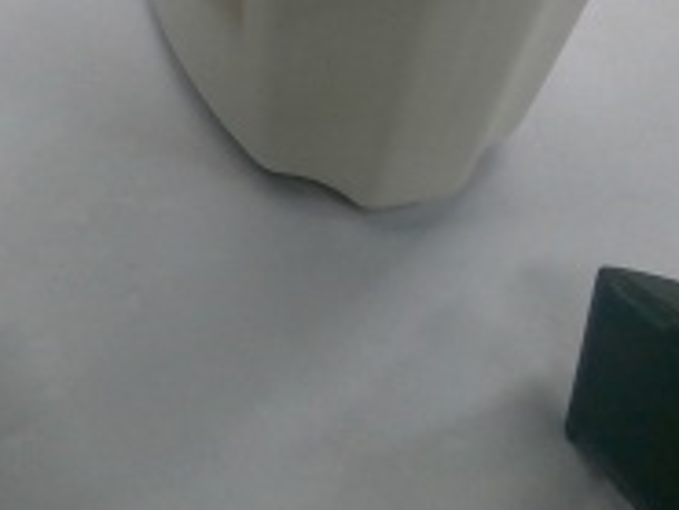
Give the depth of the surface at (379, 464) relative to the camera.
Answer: Around 103 millimetres
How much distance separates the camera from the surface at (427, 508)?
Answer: Around 102 millimetres
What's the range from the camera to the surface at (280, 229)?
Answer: Around 118 millimetres
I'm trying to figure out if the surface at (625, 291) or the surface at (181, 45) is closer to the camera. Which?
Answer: The surface at (625, 291)
